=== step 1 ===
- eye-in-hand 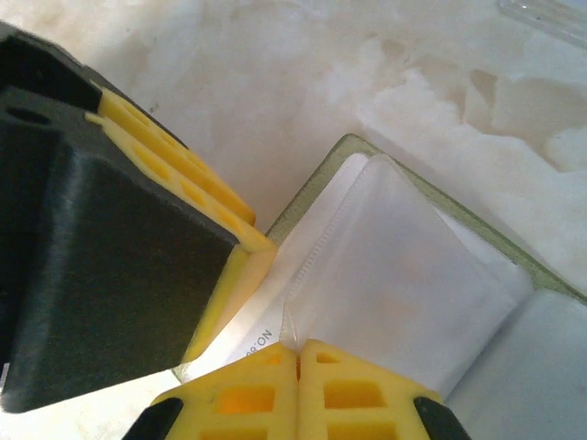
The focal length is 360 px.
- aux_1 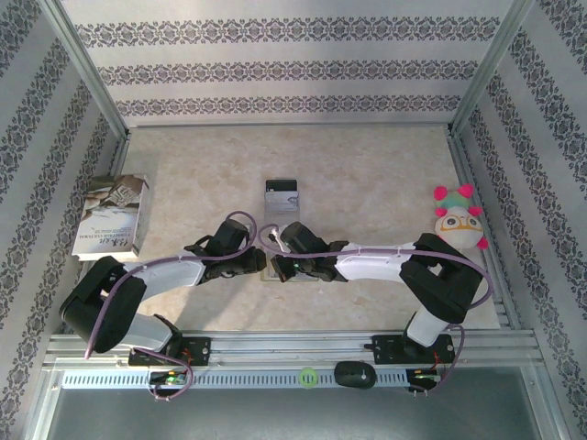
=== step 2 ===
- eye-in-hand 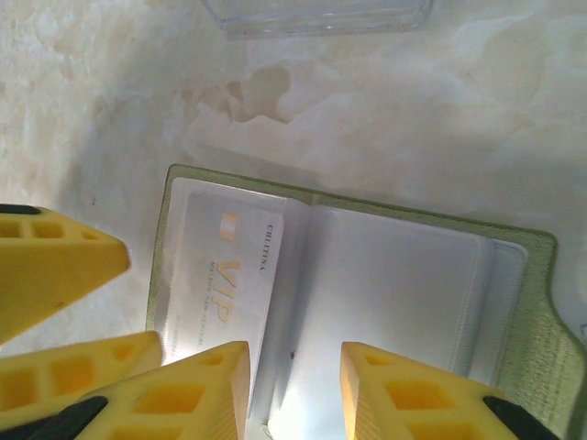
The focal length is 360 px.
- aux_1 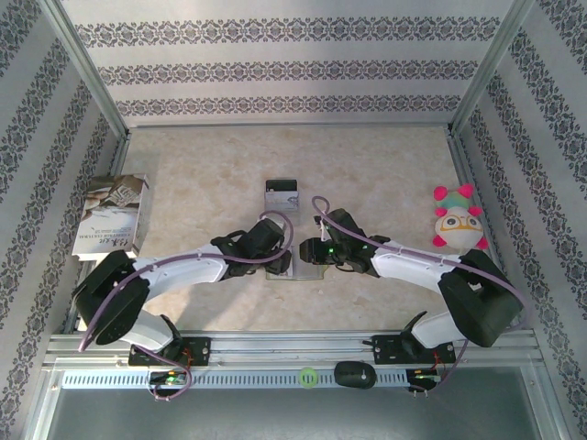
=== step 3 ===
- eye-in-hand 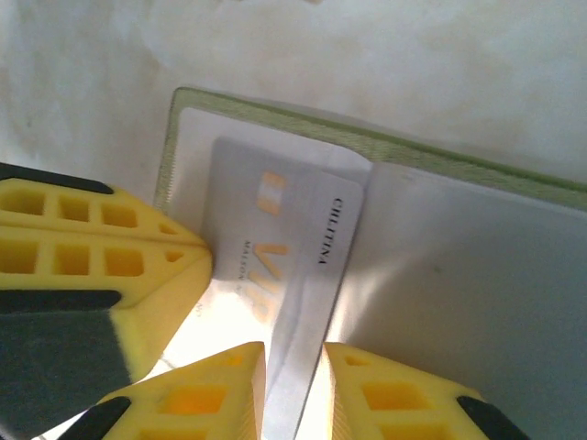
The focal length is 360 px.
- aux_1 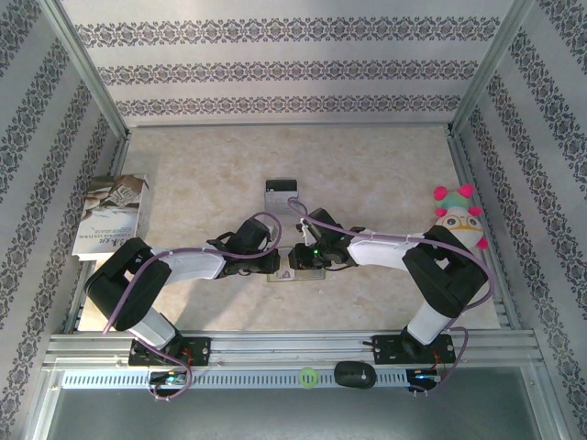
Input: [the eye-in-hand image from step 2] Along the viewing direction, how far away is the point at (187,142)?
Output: 7.9 inches
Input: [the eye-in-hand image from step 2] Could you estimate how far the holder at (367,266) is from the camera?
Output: 5.2 inches
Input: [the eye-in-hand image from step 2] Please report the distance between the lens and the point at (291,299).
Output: 5.7 inches
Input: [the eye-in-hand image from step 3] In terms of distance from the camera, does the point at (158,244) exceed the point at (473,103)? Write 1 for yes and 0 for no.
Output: 1
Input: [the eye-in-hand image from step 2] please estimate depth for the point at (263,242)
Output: 5.6 inches
